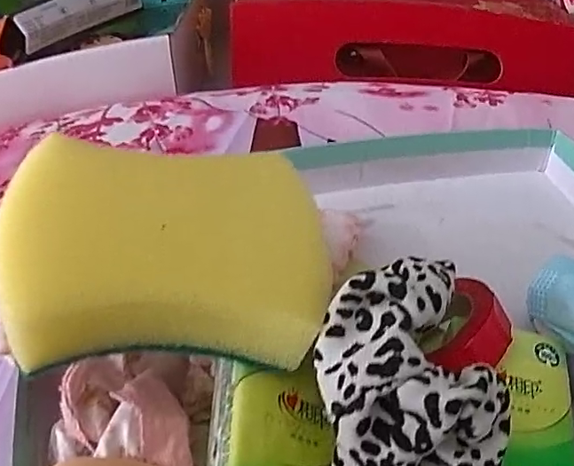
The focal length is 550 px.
| d(the surface at (370, 312), the surface at (474, 433)) | 42 mm |
| depth reading for the surface at (27, 304) | 128 mm |
| the surface at (372, 292)/the surface at (469, 310) closer to camera | the surface at (372, 292) |
